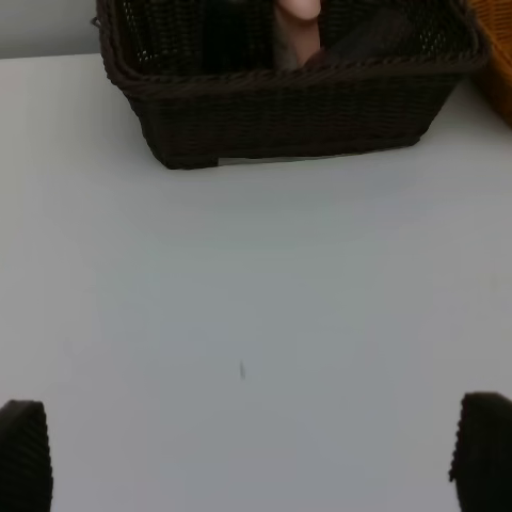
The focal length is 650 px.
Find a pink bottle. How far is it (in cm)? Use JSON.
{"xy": [298, 40], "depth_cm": 55.7}
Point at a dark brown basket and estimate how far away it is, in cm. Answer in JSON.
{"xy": [373, 104], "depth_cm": 51.4}
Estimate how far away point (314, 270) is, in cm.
48.2
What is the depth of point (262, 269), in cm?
48.1
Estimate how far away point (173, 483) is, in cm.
37.8
